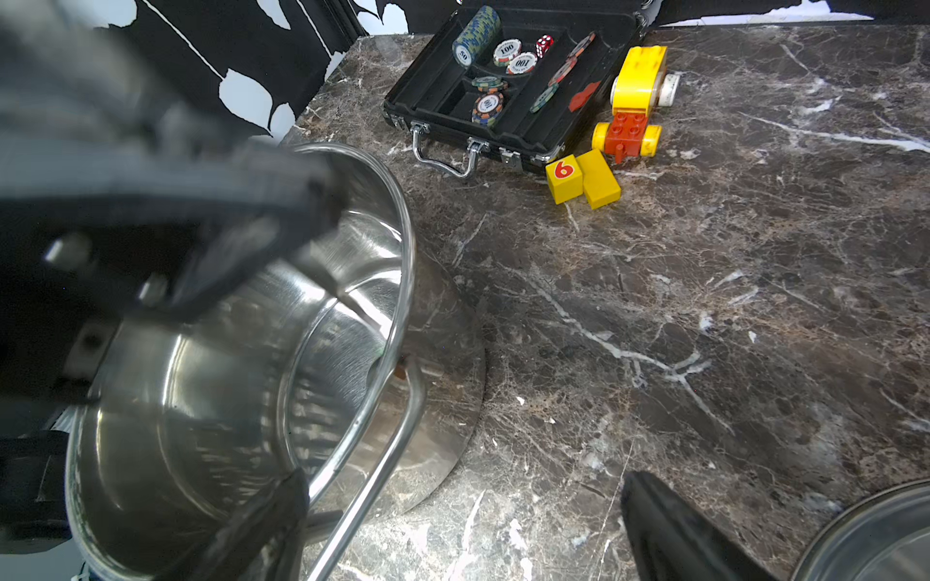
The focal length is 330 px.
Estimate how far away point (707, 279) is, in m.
0.273
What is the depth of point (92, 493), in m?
0.196
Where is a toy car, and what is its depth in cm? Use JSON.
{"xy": [636, 100], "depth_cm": 30.2}
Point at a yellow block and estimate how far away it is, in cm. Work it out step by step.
Location: (563, 175)
Endpoints: (558, 161), (573, 198)
Size in the image = sqrt((573 - 558)^2 + (198 - 161)^2) = 40 px
True size ≈ 3.9 cm
Distance from the camera = focal length * true size / size in the image = 330 * 3.9 / 40 = 32.2 cm
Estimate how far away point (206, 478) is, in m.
0.253
